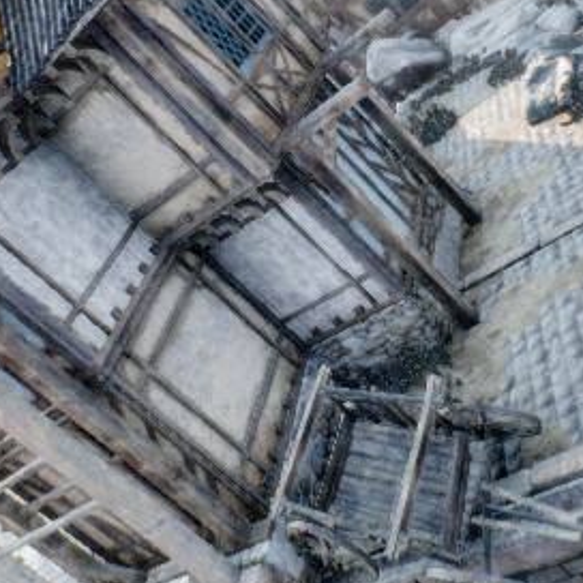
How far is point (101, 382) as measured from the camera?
8644 mm

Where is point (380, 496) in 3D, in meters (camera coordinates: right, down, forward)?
(1.07, 2.31, 8.81)

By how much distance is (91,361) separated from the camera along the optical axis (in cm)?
855

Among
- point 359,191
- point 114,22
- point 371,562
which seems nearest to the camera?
point 114,22

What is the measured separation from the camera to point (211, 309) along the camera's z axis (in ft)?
34.7

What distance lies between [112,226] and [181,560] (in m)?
4.31

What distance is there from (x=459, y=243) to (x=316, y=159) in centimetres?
429

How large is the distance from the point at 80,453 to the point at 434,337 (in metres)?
5.31

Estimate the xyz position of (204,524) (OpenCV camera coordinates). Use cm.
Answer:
(-108, 279, 944)

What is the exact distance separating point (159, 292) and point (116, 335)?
45.1 inches

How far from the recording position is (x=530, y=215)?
11.4 m

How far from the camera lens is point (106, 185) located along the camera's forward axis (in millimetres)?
9849

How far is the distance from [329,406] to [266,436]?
139 centimetres

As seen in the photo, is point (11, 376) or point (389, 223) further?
point (389, 223)

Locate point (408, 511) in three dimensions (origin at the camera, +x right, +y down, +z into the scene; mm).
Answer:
(1171, 2082, 7409)

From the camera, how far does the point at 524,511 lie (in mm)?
7969

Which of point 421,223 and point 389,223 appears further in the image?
point 421,223

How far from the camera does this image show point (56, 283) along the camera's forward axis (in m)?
8.63

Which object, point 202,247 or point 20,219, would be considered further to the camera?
point 202,247

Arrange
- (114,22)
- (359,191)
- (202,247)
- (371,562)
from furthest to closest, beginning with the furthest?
(202,247)
(359,191)
(371,562)
(114,22)

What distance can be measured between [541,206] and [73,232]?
7429mm

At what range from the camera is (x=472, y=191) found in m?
13.4

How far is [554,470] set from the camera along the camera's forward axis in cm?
784
